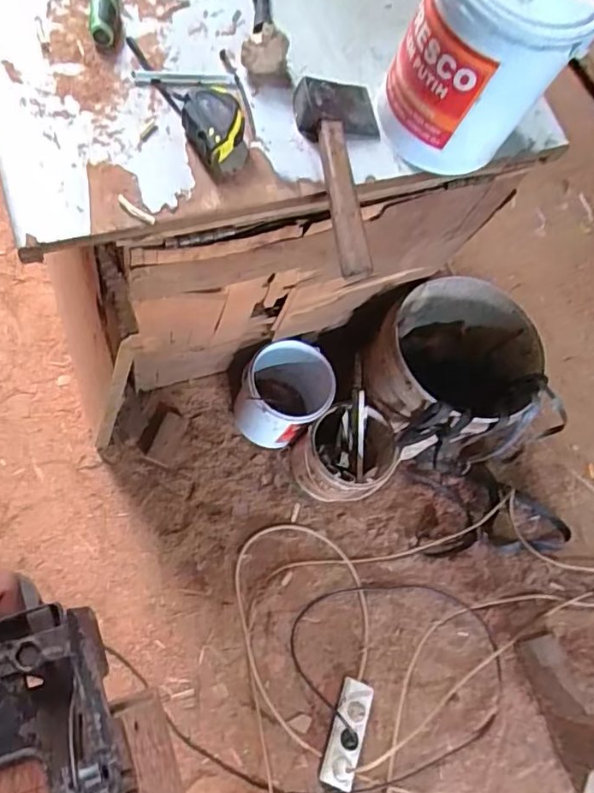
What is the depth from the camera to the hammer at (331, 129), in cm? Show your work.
Edges: (312, 77), (368, 277)
True size parallel to the image plane ≈ 24.7 cm
Size in the image = √((368 − 312)² + (277 − 77)²) = 208 px
Focal length ≈ 560 px
Distance = focal length × true size ÷ size in the image = 560 × 24.7 ÷ 208 = 66.5 cm
